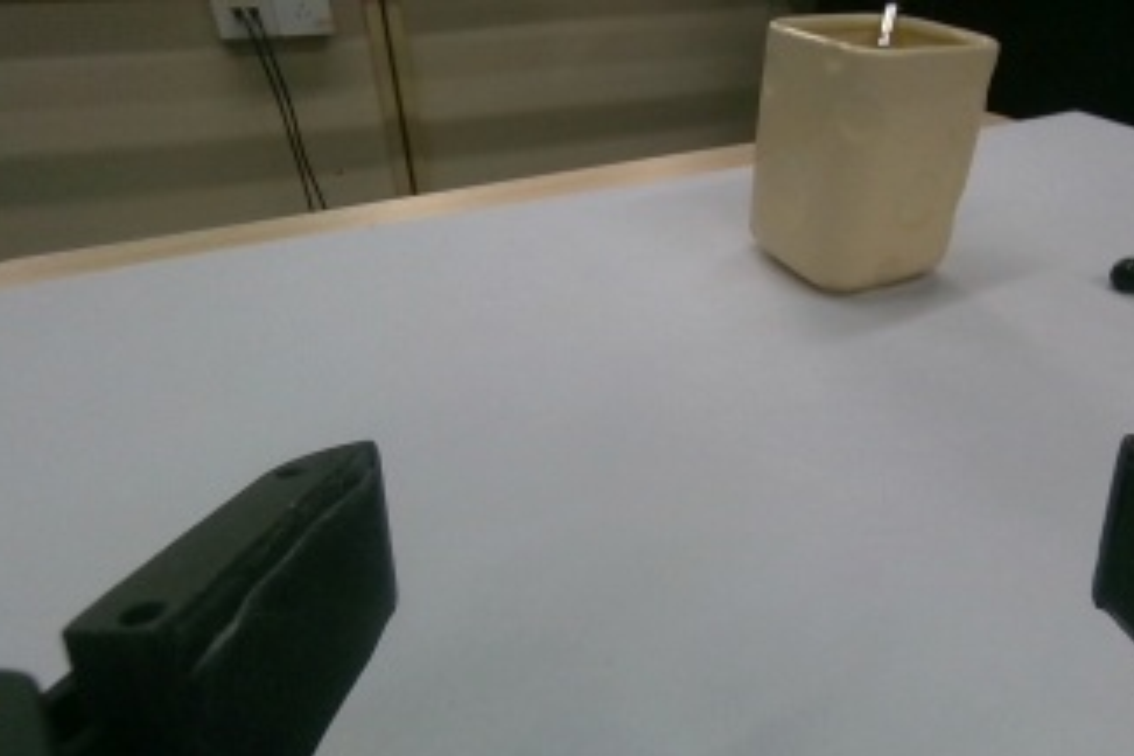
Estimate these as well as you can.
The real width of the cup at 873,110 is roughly 95 millimetres.
